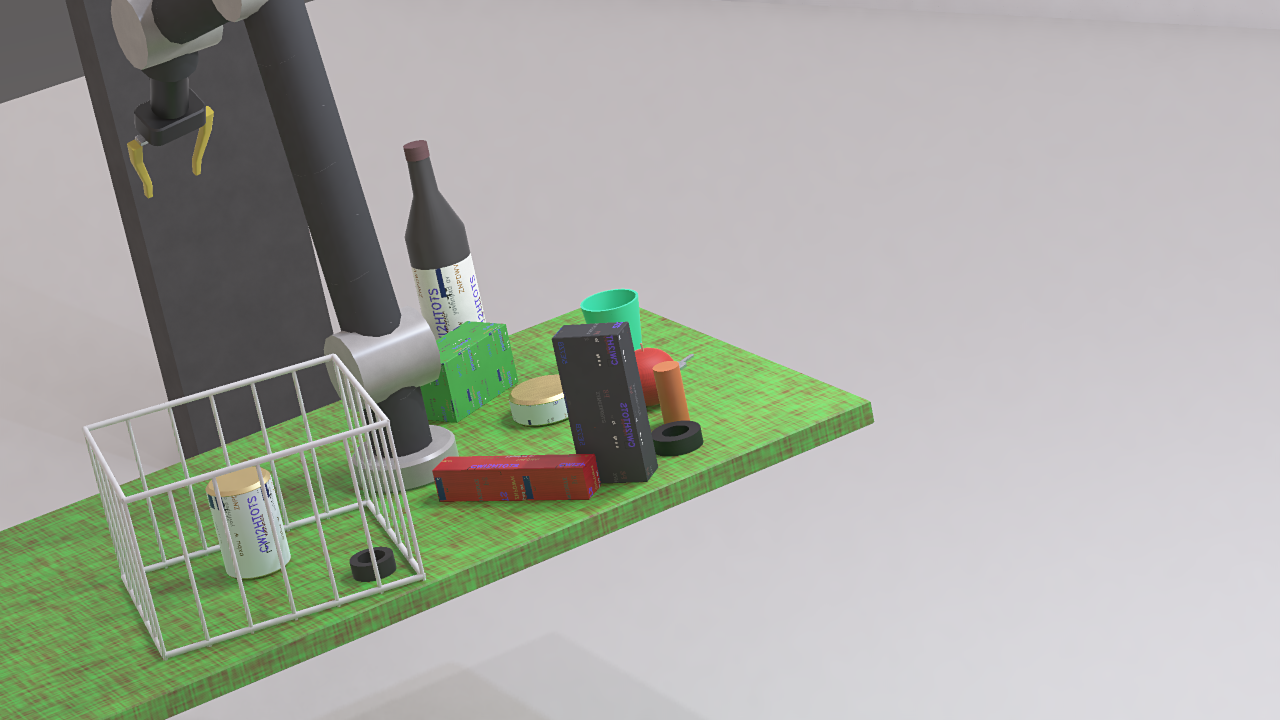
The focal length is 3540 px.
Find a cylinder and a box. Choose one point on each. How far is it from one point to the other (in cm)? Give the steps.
Cylinder: at (671, 392), depth ≈ 412.0 cm
Box: at (470, 371), depth ≈ 430.4 cm
Gap in the image plane ≈ 24.4 cm
Depth gap = 430.4 − 412.0 = 18.4 cm
Distance = √(gap in the image plane² + depth gap²) = √(24.4² + 18.4²) = 30.6 cm
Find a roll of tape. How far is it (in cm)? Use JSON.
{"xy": [366, 566], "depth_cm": 388.7}
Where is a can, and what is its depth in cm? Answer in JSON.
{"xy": [538, 402], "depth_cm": 421.1}
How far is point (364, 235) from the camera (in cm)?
406.6
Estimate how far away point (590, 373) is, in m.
3.973
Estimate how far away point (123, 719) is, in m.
3.707
